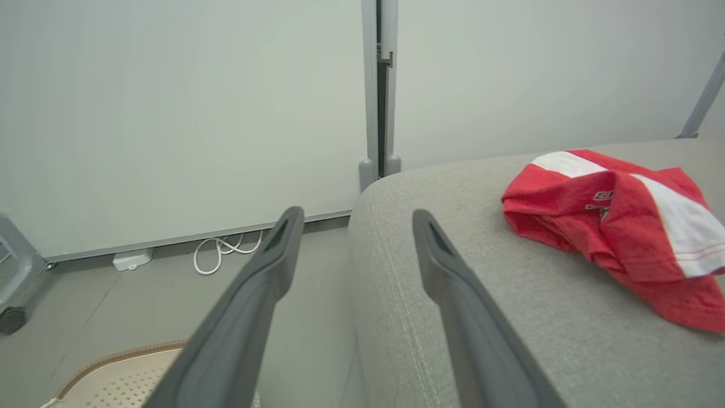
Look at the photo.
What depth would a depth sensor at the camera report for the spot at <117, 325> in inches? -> 24.8 inches
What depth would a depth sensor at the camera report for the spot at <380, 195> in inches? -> 16.8 inches
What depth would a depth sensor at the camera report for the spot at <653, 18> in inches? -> 26.0 inches
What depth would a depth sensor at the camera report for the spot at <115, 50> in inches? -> 20.3 inches
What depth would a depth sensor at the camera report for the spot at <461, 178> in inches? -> 16.4 inches
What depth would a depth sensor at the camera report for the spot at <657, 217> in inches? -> 7.4 inches
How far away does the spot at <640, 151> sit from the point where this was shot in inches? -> 18.1 inches
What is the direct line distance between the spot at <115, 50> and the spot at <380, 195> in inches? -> 23.3 inches
